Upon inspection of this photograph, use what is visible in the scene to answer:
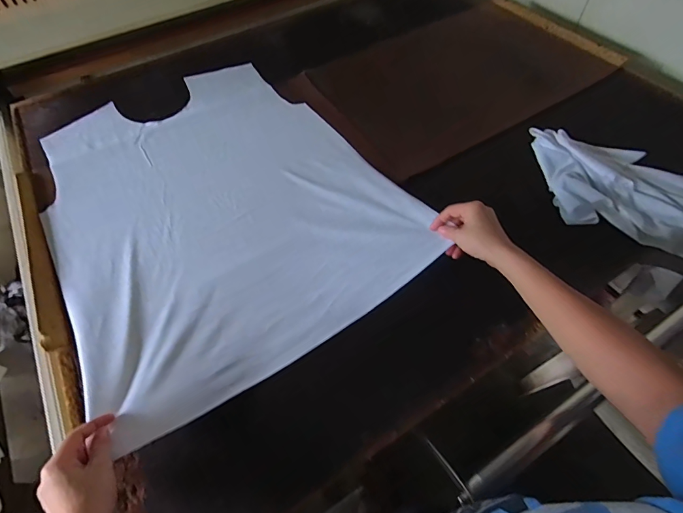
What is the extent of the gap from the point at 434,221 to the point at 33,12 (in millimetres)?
963

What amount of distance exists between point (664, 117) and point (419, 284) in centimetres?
72.9

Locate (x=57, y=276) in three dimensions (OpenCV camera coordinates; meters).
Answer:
(-0.448, 0.032, 0.616)

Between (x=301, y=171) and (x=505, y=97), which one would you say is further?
(x=505, y=97)

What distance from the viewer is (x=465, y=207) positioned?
546 millimetres

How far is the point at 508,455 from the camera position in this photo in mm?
594

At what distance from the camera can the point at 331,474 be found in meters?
0.512

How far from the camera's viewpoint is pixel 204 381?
1.702 feet

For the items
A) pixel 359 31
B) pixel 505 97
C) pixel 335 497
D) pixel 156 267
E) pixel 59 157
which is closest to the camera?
pixel 335 497

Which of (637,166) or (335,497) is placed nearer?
(335,497)

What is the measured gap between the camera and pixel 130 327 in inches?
21.91

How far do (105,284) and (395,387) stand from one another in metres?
0.469

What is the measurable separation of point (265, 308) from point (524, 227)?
50.9 centimetres

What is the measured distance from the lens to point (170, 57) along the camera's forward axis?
98.2cm

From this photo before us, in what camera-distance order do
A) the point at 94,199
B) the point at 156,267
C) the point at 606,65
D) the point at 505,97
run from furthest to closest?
the point at 505,97
the point at 606,65
the point at 94,199
the point at 156,267

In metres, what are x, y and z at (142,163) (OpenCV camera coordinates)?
(-0.388, -0.180, 0.758)

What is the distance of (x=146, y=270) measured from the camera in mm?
621

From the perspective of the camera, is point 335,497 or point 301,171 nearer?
point 335,497

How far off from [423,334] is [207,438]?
31.4 cm

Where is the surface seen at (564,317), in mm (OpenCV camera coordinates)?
(243, 66, 419)

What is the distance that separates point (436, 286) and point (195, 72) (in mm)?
795

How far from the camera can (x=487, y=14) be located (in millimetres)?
1158

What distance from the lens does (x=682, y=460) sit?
26.2 centimetres
